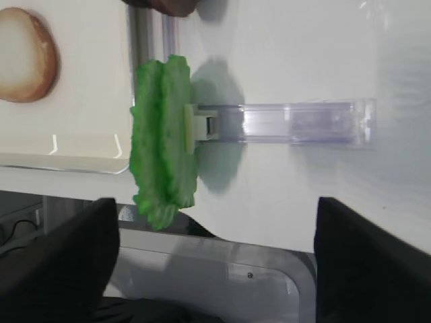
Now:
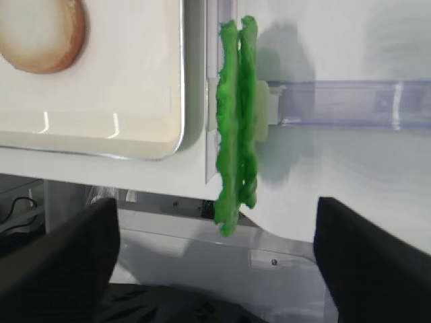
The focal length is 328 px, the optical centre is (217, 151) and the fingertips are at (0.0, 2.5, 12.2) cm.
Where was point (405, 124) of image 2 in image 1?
[320, 140]
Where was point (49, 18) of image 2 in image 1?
[26, 57]
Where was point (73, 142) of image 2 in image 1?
[47, 160]
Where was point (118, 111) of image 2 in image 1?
[85, 133]
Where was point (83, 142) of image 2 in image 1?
[55, 159]
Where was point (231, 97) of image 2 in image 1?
[139, 116]
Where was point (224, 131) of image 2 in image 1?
[134, 141]
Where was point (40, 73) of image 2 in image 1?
[20, 102]
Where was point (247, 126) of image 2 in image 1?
[159, 139]
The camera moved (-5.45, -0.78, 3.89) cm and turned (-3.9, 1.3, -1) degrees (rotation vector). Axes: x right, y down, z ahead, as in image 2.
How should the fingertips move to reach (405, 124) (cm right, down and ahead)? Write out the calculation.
Match in image 1: (320, 140)
Lens distortion: small
Without the rotation = (320, 140) rotated by (3.9, -1.3, 1) degrees = (313, 119)
Shift in x = 313 - 405 = -92 px
Pixels from centre = 313 - 217 = 96 px
Depth = (focal length * move right - pixels from centre * move ahead) / shift = (328 * (-5.45) - 96 * 3.89) / (-92) = (-1787.6 - 373.44) / (-92) = -2161.04 / (-92) = 23.5 cm
Right of the camera: about 13.3 cm
Down from the camera: about -1.9 cm
From the fingertips = (right, down, depth) - fingertips = (13.3, -1.9, 23.5) - (0.0, 2.5, 12.2) = (13.3, -4.4, 11.3) cm
Between the fingers? no
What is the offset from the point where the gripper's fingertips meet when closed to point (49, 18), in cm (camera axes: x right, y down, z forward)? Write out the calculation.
Match in image 1: (26, 57)
Lens distortion: small
Without the rotation = (26, 57) rotated by (3.9, -1.3, 1) degrees = (13, 27)
Shift in x = 13 - 49 = -36 px
Pixels from centre = 13 - 217 = -204 px
Depth = (focal length * move right - pixels from centre * move ahead) / shift = (328 * (-5.45) - (-204) * 3.89) / (-36) = (-1787.6 - (-793.56)) / (-36) = -994.04 / (-36) = 27.6 cm
Right of the camera: about -13.9 cm
Down from the camera: about -11.1 cm
From the fingertips = (right, down, depth) - fingertips = (-13.9, -11.1, 27.6) - (0.0, 2.5, 12.2) = (-13.9, -13.6, 15.4) cm
Between the fingers? no
